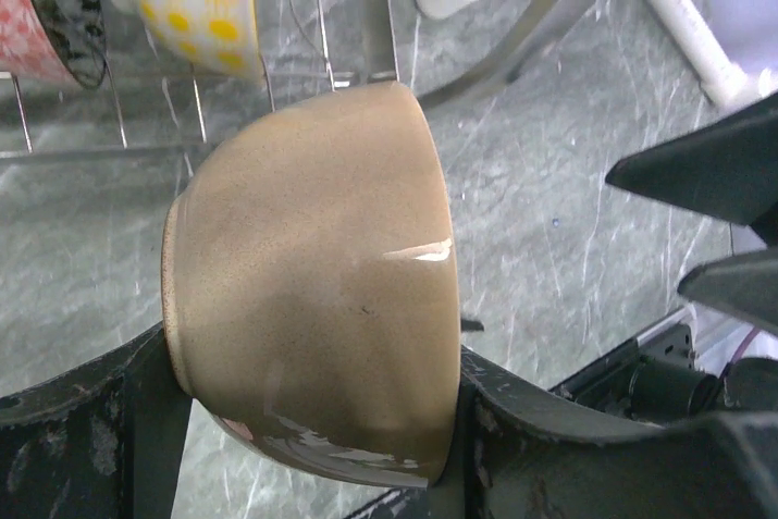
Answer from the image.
Determine the physical width of the tan bowl at (311, 280). Answer in a sentence. It measures about 6 centimetres.
Tell me the distance between the tan bowl at (311, 280) and the red-patterned bowl at (36, 38). Answer in a sentence. They're about 12 centimetres apart.
